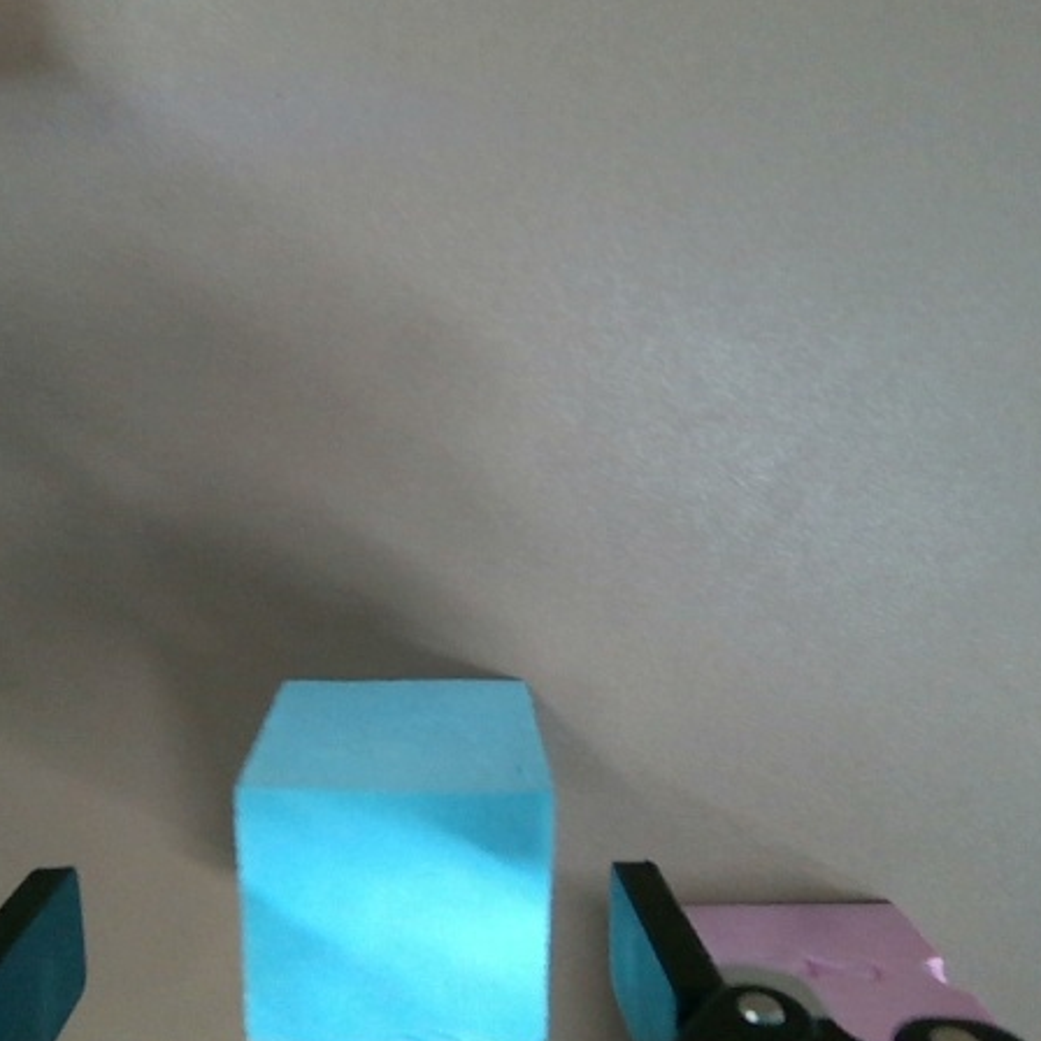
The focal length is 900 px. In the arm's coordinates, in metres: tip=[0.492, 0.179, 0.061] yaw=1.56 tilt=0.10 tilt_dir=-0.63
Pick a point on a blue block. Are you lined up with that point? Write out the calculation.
Blue block: pixel (393, 800)
Going straight down, the gripper lands at: (352, 855)
Gap right in the picture ≈ 0.008 m
Gap up in the picture ≈ 0.011 m
Picture right, in the arm's axes = (cos(yaw), sin(yaw)) = (cos(1.56), sin(1.56)) = (0.011, 1.000)
Picture up, in the arm's axes = (-sin(yaw), cos(yaw)) = (-1.000, 0.011)
Move = gap right × picture right + gap up × picture up = 0.008 × (0.011, 1.000) + 0.011 × (-1.000, 0.011) = (-0.011, 0.008) m
Target = tip + move = (0.492, 0.179) + (-0.011, 0.008) = (0.481, 0.187) m
Length of the move = √((-0.011)² + 0.008²) = 0.014 m
Lined up (within 0.02 m)? 0.014 < 0.02, so yes
